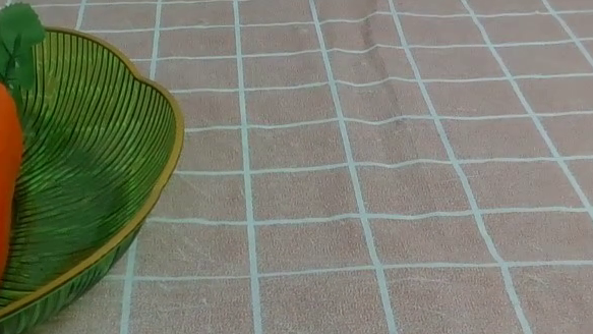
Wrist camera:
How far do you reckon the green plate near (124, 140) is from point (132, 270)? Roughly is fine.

Approximately 7 centimetres

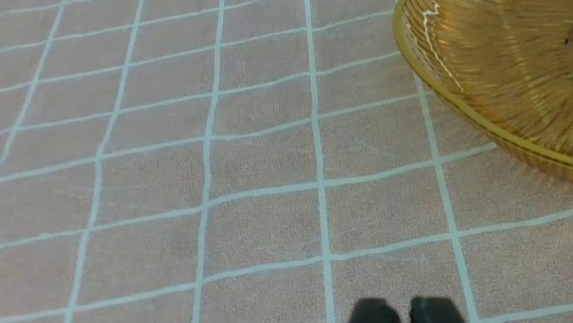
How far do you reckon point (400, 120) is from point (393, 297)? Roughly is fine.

Approximately 9 centimetres

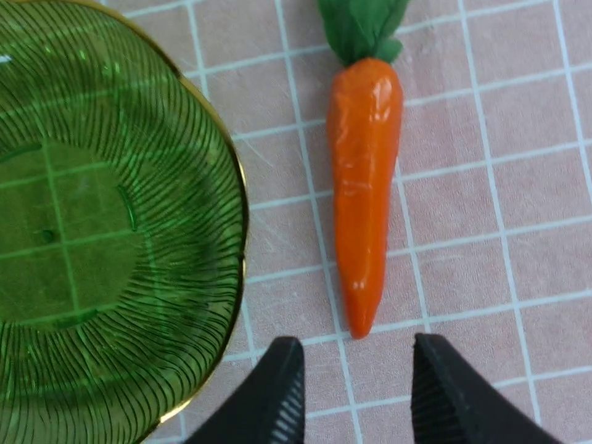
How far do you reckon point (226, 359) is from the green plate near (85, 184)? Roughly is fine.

Approximately 12 centimetres

